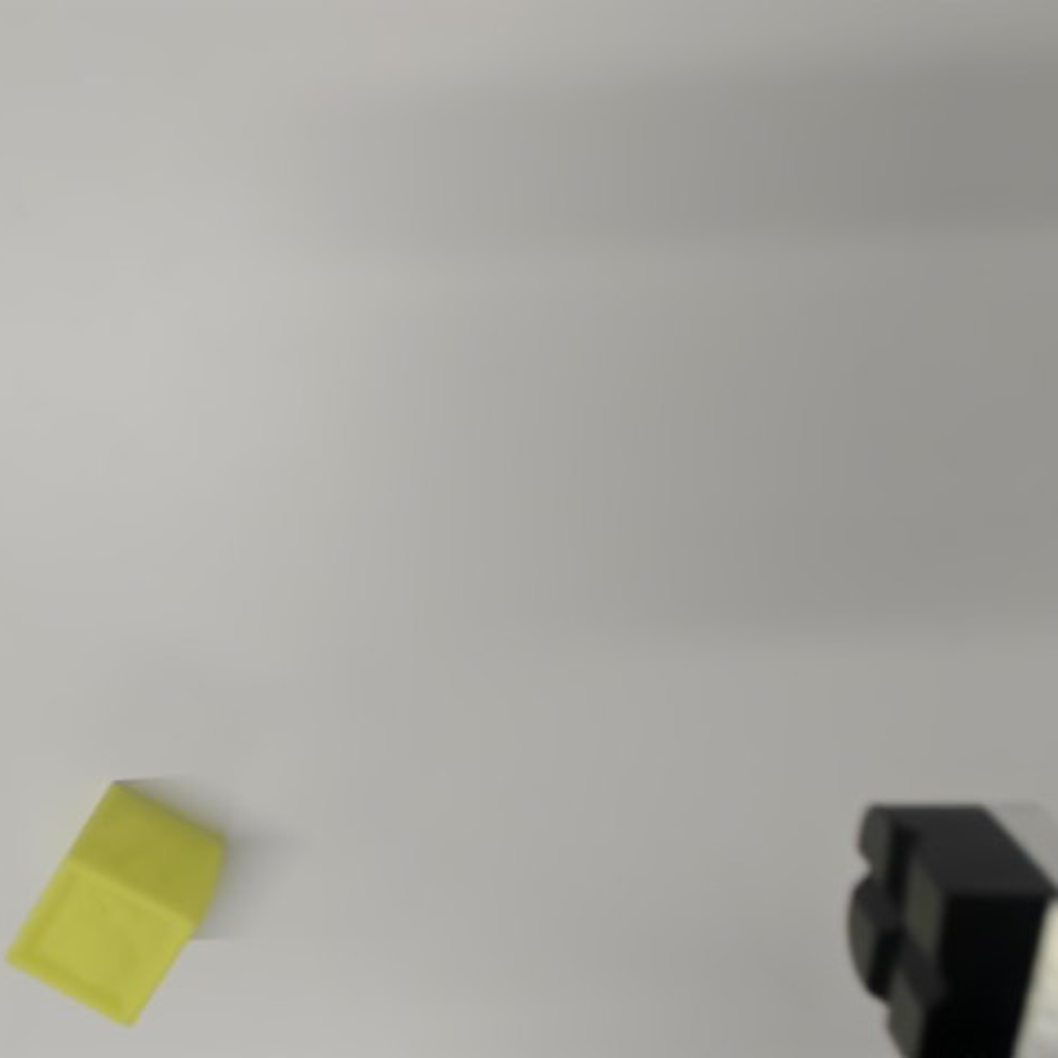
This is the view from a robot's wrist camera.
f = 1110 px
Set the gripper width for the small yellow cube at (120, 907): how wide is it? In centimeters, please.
5.5 cm.
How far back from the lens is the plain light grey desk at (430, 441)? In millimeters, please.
417 mm.
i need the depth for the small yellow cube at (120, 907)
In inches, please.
16.2 in.
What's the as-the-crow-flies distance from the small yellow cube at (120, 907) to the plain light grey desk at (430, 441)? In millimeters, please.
206 mm.
